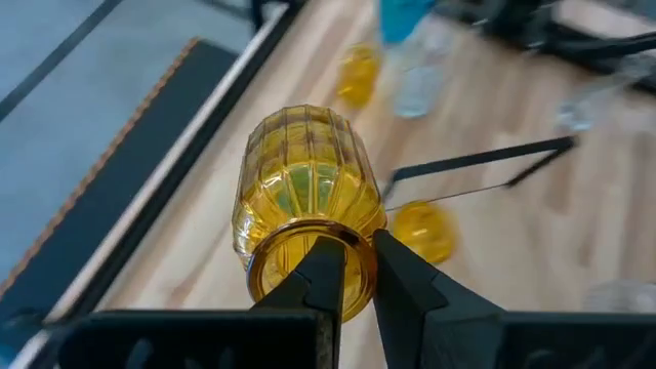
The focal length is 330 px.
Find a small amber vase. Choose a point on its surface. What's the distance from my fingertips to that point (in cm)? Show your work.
Where the fingertips would meet: pixel (361, 245), depth ≈ 11.0 cm
Small amber vase: pixel (309, 196), depth ≈ 10.1 cm
Forward = object depth - fingertip depth = 10.1 - 11.0 = -0.9 cm
Right of the fingertips ≈ -1.7 cm
Down from the fingertips ≈ -1.6 cm
Straight-line distance = sqrt(forward^2 + right^2 + down^2) = sqrt((-0.9)^2 + (-1.7)^2 + (-1.6)^2) = 2.5 cm
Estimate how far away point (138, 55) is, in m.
1.611
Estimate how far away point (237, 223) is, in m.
0.108
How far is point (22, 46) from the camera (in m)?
1.587
